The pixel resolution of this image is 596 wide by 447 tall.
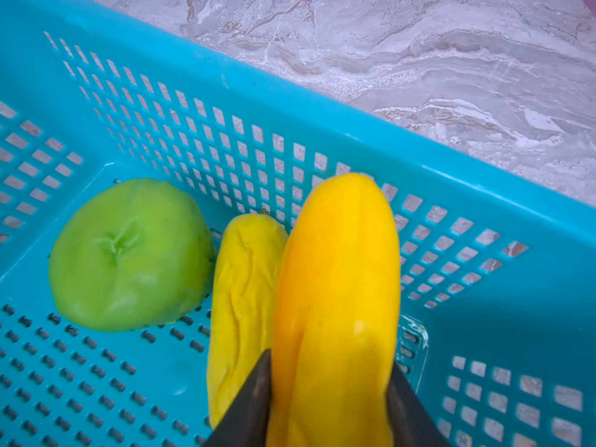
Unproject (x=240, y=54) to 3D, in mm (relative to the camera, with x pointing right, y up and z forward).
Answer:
(-57, 163, 261)

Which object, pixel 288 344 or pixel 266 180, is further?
pixel 266 180

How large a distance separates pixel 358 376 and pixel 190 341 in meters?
0.134

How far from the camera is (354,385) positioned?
0.068 m

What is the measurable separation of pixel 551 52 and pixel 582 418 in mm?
336

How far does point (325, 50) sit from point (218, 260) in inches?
9.23

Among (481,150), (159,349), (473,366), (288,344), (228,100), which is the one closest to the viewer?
(288,344)

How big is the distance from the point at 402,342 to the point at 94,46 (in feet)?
0.747

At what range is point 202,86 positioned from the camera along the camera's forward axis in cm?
11.1

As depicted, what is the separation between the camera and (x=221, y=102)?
0.370ft

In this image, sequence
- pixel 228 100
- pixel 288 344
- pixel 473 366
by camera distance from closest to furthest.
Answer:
pixel 288 344, pixel 228 100, pixel 473 366

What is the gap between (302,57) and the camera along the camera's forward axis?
0.256m

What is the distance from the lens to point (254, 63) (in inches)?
10.07

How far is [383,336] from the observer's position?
72mm

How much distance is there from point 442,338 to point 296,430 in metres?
0.120

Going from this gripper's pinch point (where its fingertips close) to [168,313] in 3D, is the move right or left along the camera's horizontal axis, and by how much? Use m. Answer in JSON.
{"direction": "left", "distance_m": 0.071}

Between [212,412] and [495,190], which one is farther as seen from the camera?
[212,412]

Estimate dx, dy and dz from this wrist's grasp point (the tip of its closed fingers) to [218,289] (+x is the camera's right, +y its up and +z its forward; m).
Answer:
(-0.046, 0.018, 0.032)

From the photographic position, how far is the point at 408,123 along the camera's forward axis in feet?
0.722

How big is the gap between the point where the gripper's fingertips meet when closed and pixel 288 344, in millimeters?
25

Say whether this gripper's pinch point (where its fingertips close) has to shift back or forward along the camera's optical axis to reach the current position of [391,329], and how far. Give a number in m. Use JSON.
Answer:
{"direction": "back", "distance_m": 0.021}

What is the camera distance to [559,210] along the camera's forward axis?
7.6 cm

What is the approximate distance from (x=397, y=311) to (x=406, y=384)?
0.019 m

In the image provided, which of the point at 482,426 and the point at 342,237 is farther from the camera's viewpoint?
the point at 482,426

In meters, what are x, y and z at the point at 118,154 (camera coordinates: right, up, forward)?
(-0.140, 0.052, 0.212)

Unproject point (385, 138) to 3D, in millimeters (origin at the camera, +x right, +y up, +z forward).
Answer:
(33, 30, 90)

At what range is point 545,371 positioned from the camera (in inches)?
3.90
